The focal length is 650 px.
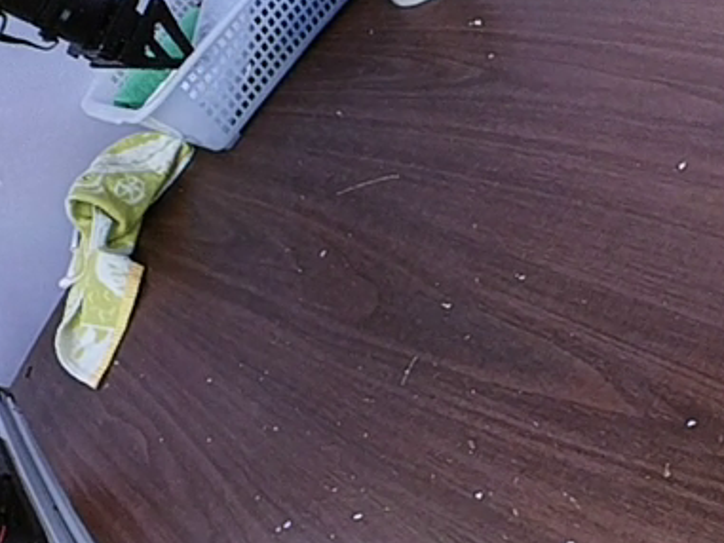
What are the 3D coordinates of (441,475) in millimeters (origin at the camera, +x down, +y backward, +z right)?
(106, -320, 40)

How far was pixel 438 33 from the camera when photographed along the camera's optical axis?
534 millimetres

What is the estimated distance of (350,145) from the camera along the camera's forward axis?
51.3 centimetres

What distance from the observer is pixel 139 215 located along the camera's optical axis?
0.634 metres

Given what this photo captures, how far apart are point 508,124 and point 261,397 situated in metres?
0.249

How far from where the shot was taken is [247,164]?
591 mm

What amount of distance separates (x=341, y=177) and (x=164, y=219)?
0.231 metres

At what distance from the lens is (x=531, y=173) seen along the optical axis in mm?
390

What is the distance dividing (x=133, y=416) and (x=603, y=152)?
0.405 meters

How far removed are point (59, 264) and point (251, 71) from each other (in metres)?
0.363

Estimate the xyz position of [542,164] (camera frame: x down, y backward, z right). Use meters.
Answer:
(-0.068, -0.389, 0.112)

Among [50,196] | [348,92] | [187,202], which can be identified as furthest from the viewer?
[50,196]

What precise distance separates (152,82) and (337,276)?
1.192ft

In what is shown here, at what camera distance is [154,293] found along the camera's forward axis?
0.573 meters

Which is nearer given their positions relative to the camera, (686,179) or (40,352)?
(686,179)

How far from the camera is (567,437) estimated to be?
0.955ft

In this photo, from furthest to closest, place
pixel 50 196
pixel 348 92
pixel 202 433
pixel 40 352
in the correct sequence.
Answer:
pixel 50 196 > pixel 40 352 > pixel 348 92 > pixel 202 433

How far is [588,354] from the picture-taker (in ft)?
1.008

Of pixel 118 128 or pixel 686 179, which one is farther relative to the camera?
pixel 118 128

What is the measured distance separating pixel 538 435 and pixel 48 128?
0.659 m

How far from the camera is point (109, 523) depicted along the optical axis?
45.2 cm

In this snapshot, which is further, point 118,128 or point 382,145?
point 118,128

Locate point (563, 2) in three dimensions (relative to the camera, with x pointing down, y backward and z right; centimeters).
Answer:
(-21.5, -46.3, 15.5)
